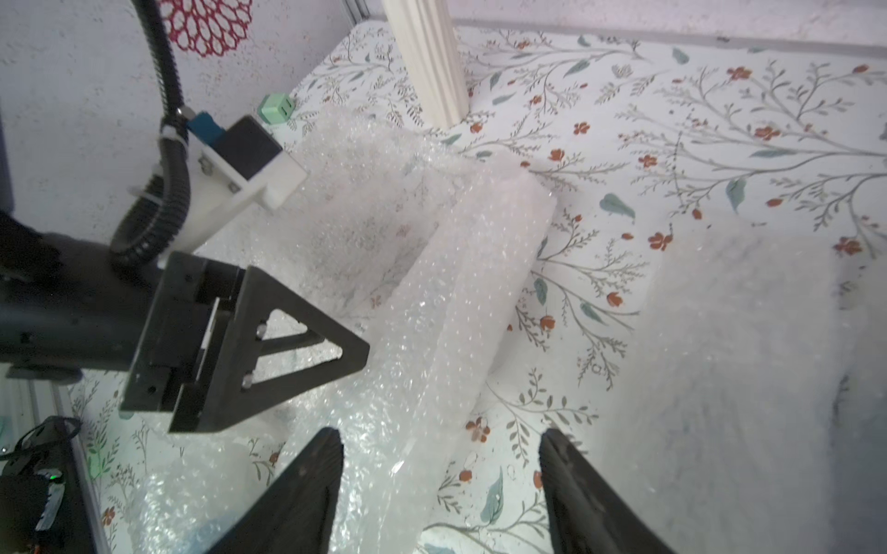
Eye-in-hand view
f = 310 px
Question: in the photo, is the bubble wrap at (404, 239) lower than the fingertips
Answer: No.

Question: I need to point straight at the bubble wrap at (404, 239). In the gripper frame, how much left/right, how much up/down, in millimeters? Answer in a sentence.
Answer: Go 40 mm to the left and 32 mm down.

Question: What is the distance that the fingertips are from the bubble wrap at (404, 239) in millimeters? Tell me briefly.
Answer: About 255 mm from the bubble wrap at (404, 239).

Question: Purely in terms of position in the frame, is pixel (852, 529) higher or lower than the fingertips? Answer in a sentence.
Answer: Pixel (852, 529) is lower in the frame.

